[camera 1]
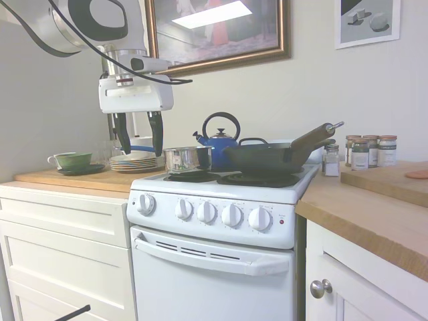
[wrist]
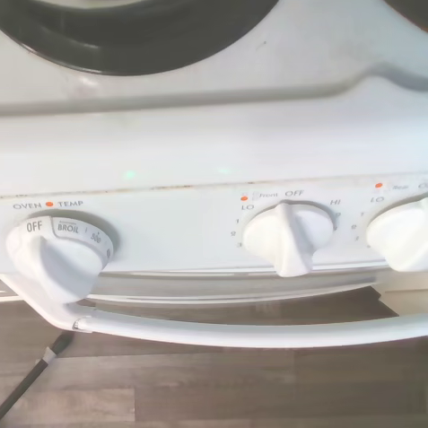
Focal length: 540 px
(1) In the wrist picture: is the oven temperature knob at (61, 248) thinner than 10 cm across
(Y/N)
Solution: Y
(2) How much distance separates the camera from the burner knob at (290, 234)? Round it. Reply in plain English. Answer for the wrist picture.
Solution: From where the picture was taken, the burner knob at (290, 234) is about 29 cm away.
